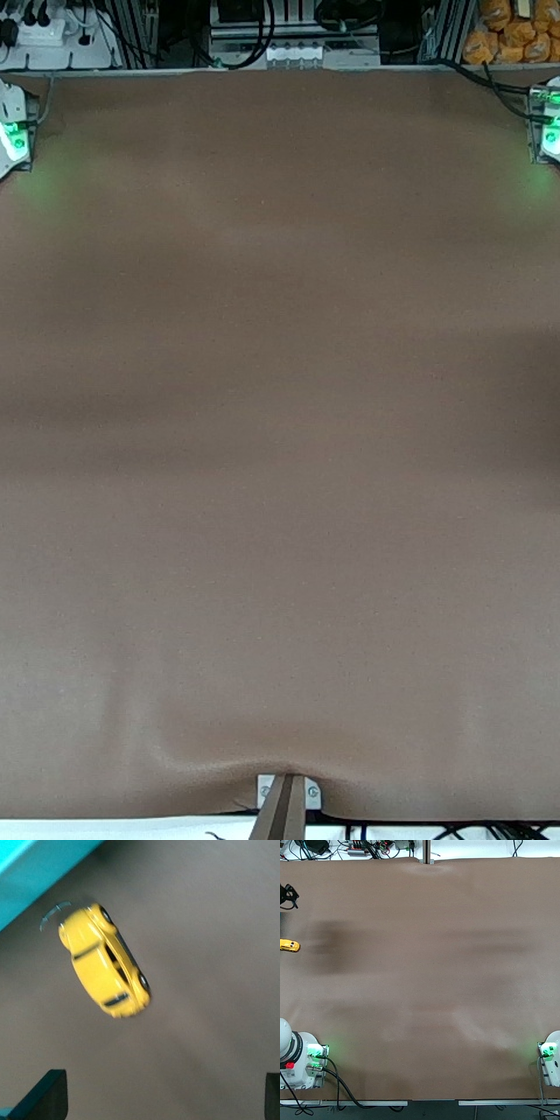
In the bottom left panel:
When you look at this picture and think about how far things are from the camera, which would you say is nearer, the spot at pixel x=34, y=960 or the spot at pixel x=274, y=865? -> spot at pixel x=274, y=865
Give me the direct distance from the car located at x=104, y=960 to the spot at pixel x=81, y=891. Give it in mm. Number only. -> 76
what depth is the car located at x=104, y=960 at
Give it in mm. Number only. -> 293
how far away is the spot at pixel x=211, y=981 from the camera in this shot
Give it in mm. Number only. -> 308
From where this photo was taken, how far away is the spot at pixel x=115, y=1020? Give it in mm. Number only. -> 344
